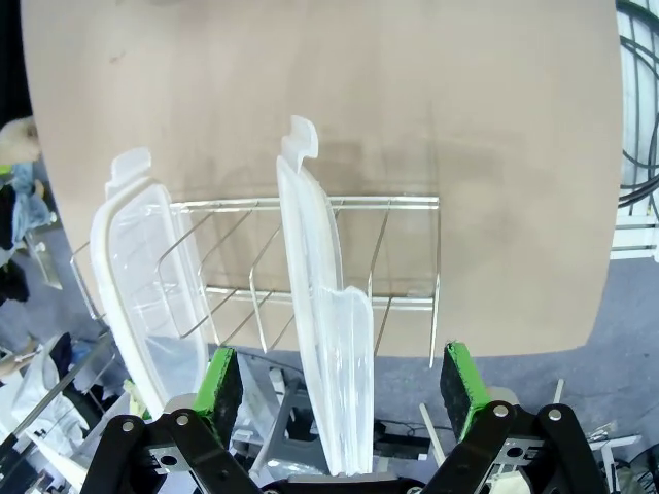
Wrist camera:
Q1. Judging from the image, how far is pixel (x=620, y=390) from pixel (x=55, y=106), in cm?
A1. 208.4 centimetres

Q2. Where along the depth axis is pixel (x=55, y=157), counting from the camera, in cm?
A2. 35.4 centimetres

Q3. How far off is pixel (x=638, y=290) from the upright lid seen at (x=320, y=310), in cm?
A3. 149.5 centimetres

